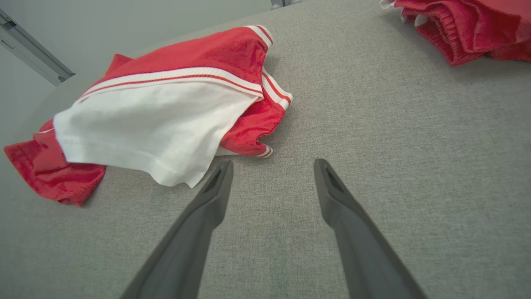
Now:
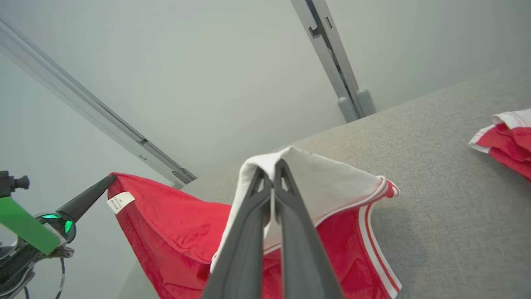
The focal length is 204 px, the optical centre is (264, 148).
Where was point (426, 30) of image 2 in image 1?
out of view
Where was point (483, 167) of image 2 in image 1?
[387, 26]
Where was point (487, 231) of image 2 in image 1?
[379, 68]
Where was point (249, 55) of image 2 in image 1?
out of view
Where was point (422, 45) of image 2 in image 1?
out of view
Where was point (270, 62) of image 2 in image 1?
out of view
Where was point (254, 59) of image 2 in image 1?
out of view
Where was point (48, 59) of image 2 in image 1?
out of view
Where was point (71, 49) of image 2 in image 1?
out of view
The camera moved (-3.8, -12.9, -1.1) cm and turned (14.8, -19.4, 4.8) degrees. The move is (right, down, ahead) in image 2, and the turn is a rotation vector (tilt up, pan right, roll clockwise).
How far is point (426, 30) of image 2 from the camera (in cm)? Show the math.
In image 1: out of view, so can't triangulate
Depth ≈ 56.0 cm
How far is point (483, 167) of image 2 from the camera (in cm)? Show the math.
In image 1: (387, 26)
Lens distortion: too large to triangulate
Depth ≈ 22.8 cm
